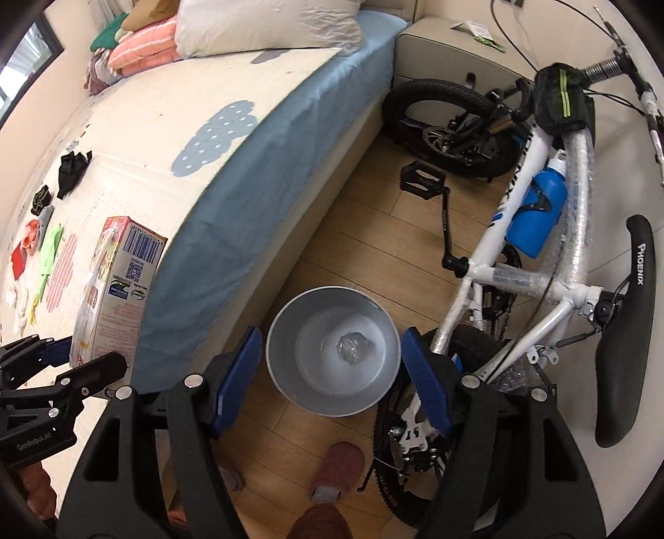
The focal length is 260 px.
Work out how far the spot at (x=192, y=143) is from the camera's viewpoint. Report lengths in cm. A rough figure will do. Digits only.
30
i need the depth for the spot at (x=216, y=268)
Report lengths in cm. A rough figure will do. Digits only.
33
How much distance separates the camera from the spot at (x=159, y=248), in cm? A rough figure will do. Digits only.
14
What's the distance from my viewpoint to the spot at (x=229, y=467), in cm? A rough figure will do. Digits only.
55
What's farther from the viewpoint: the spot at (x=286, y=158) or the spot at (x=428, y=117)?
spot at (x=428, y=117)
